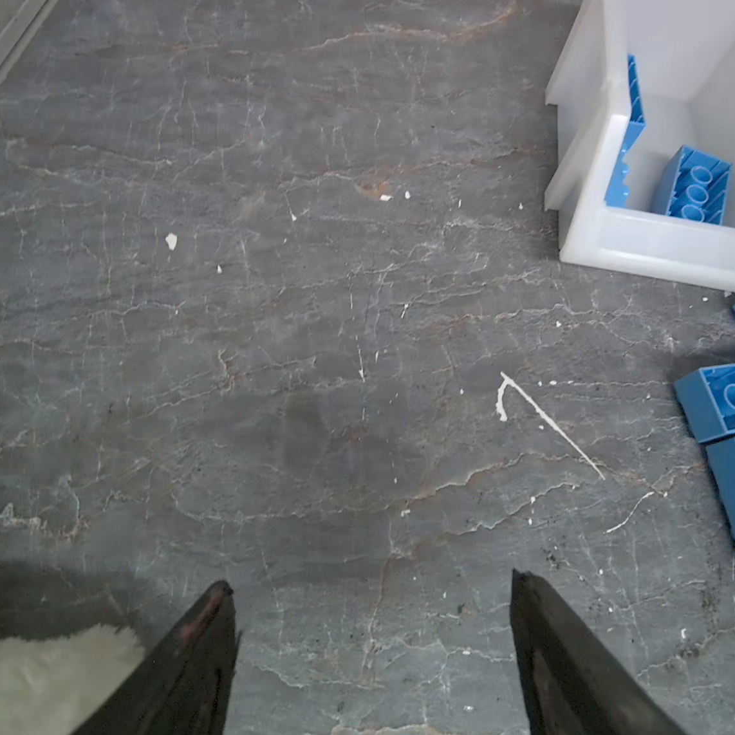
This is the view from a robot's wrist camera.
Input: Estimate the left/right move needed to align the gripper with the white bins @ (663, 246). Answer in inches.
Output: Probably 5.9 inches right.
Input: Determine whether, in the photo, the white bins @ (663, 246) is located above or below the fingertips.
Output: The white bins @ (663, 246) appears above the fingertips in the photo.
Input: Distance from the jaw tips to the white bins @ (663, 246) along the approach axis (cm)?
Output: 16.2 centimetres forward.
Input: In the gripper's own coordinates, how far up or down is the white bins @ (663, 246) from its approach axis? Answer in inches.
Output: It's 1.6 inches up.
